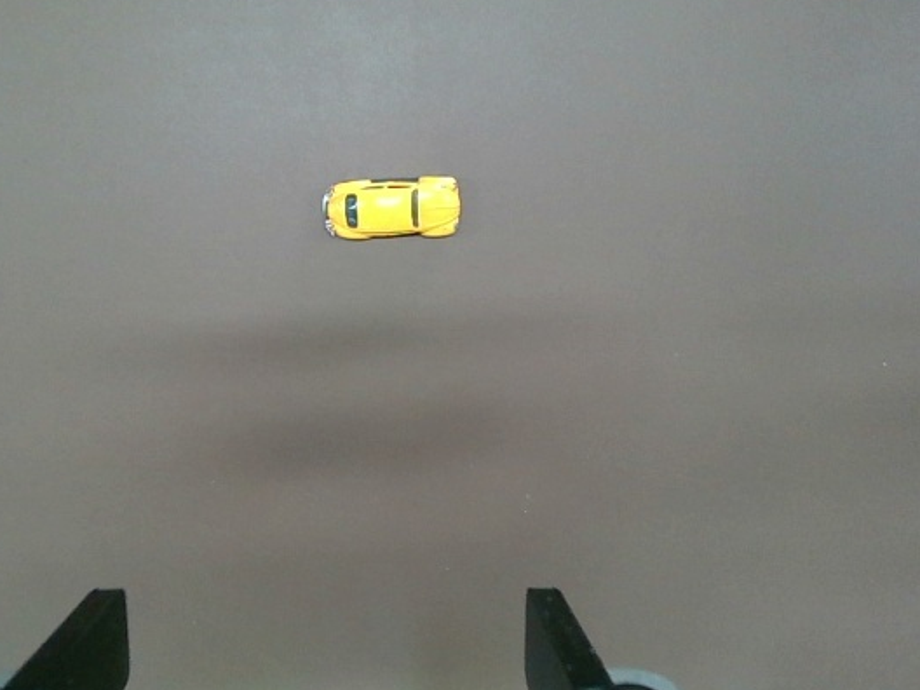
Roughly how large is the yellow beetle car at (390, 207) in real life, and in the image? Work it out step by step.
Physical size ≈ 10.8 cm
Endpoints: (323, 210), (458, 205)
Size in pixels = √((458 − 323)² + (210 − 205)²) = 135 px
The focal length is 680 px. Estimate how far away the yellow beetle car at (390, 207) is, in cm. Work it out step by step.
Distance = focal length × physical size / size in pixels = 680 × 10.8 / 135 = 54.4 cm
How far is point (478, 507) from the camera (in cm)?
62.8
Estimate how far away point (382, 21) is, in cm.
52.0
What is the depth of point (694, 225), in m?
0.564
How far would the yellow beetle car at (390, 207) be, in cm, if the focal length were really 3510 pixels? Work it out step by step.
Distance = focal length × physical size / size in pixels = 3510 × 10.8 / 135 = 280.8 cm
